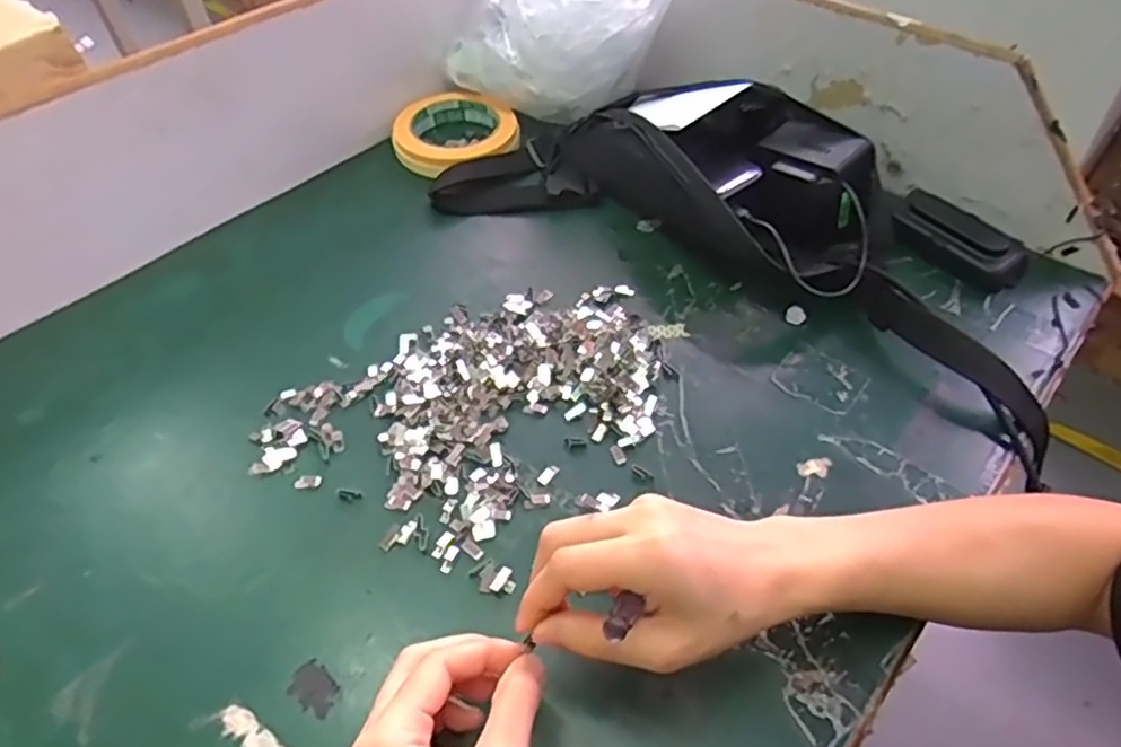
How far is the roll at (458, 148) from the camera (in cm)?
67.8
